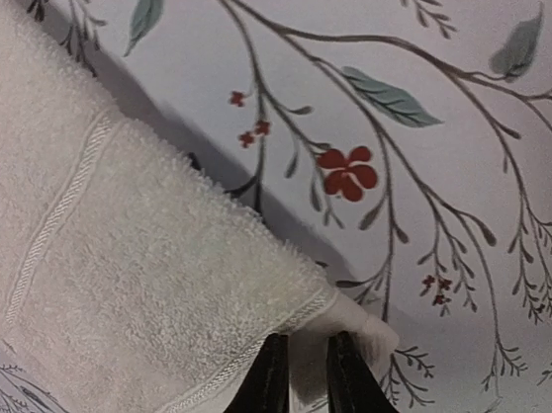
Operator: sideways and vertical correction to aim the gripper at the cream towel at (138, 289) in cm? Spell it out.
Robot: Left by five centimetres / up by two centimetres.
